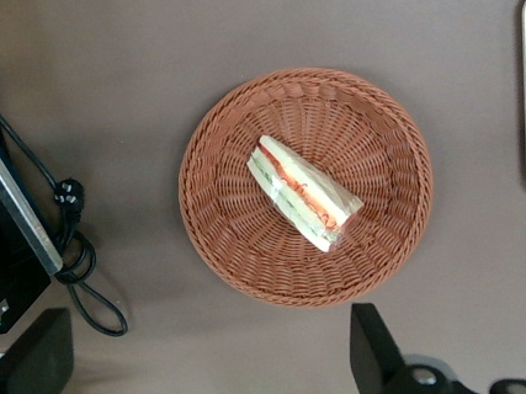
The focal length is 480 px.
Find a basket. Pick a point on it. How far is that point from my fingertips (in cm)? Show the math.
Where the fingertips would meet: pixel (239, 305), depth ≈ 16.3 cm
Basket: pixel (235, 219), depth ≈ 61.1 cm
Ahead = object depth - fingertip depth = 61.1 - 16.3 = 44.8 cm
Right of the fingertips ≈ -3.7 cm
Down from the fingertips ≈ 3.3 cm
Straight-line distance = sqrt(ahead^2 + right^2 + down^2) = sqrt(44.8^2 + (-3.7)^2 + 3.3^2) = 45.1 cm
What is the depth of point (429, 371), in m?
0.106
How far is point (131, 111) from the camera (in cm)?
58.8
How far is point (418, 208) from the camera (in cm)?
55.9
